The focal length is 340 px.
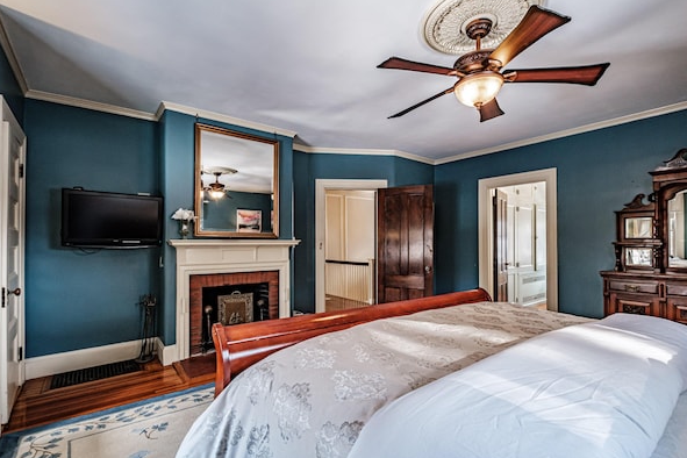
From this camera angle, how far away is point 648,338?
1255 mm

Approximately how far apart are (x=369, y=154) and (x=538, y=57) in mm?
2635

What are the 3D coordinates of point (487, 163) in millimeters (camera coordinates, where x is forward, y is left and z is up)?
(4835, -2053, 932)

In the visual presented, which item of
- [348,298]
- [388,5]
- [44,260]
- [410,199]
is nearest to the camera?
[388,5]

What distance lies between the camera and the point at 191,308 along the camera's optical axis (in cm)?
334

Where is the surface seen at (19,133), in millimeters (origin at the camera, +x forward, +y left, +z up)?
(2669, 2551, 752)

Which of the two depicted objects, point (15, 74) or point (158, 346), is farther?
point (158, 346)

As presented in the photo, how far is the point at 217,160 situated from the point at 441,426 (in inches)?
136

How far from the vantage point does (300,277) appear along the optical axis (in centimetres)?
452

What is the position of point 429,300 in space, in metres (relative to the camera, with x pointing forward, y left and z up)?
(2.31, -0.59, -0.49)

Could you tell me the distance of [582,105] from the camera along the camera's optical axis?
10.9 ft

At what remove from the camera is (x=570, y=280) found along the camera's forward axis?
13.0ft

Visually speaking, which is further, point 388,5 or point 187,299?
point 187,299

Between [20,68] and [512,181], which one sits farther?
[512,181]

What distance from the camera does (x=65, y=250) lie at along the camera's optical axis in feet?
10.2

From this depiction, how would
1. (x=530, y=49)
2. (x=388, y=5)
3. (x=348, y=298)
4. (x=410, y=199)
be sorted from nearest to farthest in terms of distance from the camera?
(x=388, y=5) < (x=530, y=49) < (x=410, y=199) < (x=348, y=298)

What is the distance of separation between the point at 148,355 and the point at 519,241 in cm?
578

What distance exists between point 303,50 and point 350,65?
38 centimetres

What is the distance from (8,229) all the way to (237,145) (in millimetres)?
2033

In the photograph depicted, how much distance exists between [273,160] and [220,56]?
1.57 meters

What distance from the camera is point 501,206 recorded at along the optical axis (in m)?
5.00

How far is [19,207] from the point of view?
277 centimetres

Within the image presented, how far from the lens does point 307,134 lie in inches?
164
